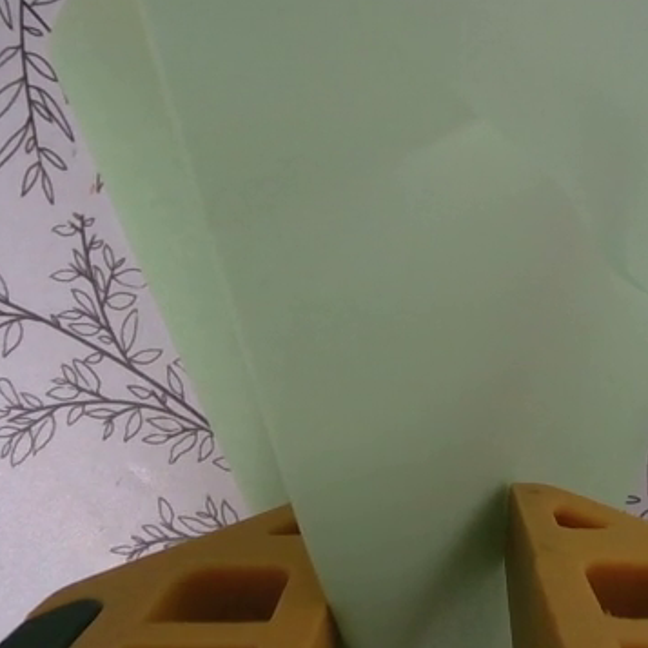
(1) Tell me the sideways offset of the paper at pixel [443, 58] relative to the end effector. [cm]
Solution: 0.1 cm to the right
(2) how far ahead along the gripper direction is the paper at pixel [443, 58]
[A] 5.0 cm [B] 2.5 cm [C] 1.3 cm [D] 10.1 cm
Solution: [B] 2.5 cm
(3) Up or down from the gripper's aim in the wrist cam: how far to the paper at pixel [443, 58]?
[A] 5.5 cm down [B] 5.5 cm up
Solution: [B] 5.5 cm up
